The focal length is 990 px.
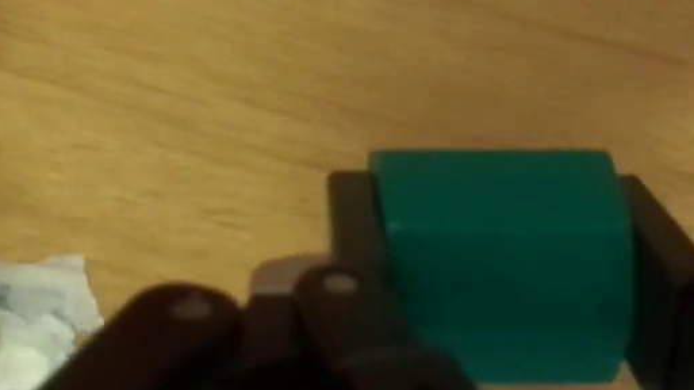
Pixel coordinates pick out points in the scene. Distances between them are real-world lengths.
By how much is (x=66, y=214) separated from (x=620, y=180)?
0.334 feet

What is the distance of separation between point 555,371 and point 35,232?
0.10 meters

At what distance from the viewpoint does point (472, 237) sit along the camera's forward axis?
0.15 m

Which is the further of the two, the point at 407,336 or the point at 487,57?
the point at 487,57

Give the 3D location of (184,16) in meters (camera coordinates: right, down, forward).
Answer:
(-0.031, -0.034, 0.188)

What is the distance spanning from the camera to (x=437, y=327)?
0.15m

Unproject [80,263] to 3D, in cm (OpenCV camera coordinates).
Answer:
(-5.2, 1.3, 19.1)

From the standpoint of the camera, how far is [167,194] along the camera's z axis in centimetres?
19.1

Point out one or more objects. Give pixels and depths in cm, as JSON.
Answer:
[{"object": "green block", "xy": [503, 267], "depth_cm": 14.8}]

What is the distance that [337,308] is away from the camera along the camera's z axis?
122 millimetres

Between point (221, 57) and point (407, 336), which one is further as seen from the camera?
point (221, 57)

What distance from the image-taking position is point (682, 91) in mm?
199

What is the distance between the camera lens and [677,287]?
0.14 m

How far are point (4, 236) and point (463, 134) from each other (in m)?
0.09

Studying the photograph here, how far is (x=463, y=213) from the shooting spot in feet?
0.49

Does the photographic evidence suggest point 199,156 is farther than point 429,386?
Yes

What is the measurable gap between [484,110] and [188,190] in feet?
0.20

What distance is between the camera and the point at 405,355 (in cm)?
10.5
